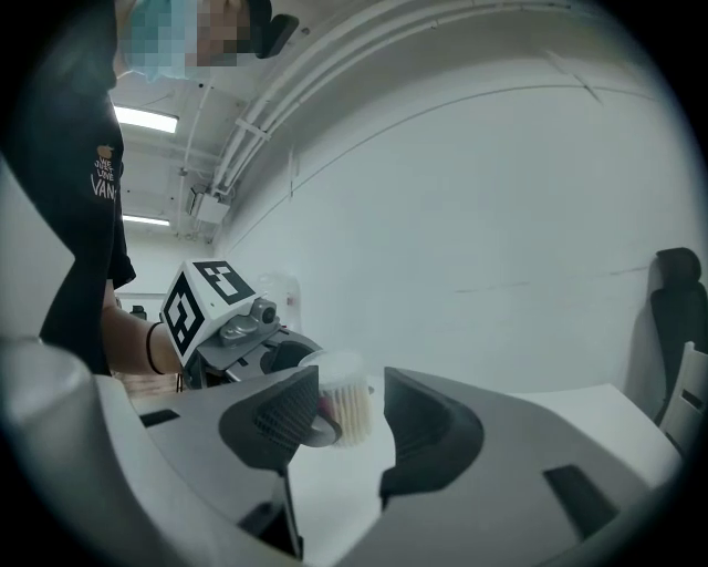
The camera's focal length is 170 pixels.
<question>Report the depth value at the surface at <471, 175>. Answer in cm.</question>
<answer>59.3 centimetres</answer>
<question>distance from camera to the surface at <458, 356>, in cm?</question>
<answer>61.5 centimetres</answer>
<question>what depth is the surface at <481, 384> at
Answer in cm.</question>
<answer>53.9 centimetres</answer>
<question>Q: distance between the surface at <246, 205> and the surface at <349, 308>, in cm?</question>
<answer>251.3 centimetres</answer>
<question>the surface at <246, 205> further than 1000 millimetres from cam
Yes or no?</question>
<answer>yes</answer>
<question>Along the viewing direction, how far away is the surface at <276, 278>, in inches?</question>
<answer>47.7 inches</answer>
